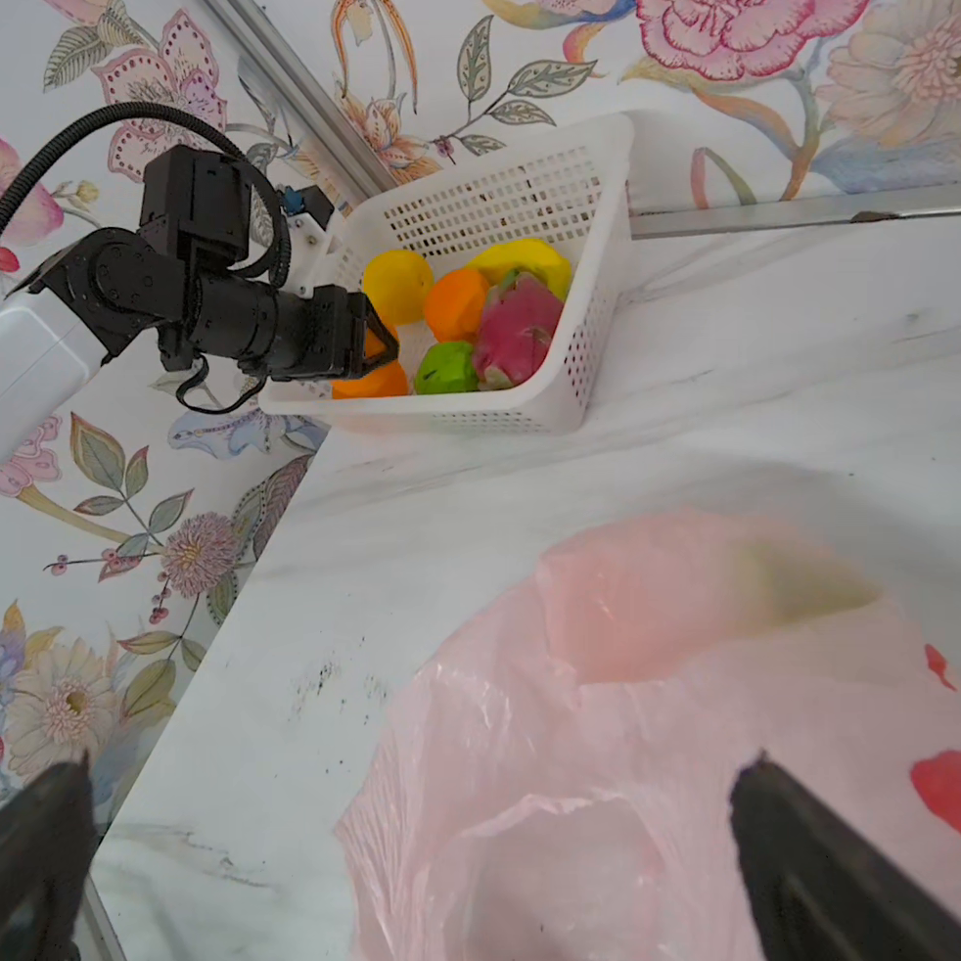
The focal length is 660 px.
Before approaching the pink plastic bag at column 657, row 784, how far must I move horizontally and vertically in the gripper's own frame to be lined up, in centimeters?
right 7.8, then down 9.8

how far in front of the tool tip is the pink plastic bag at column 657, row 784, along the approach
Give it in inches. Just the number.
3.1

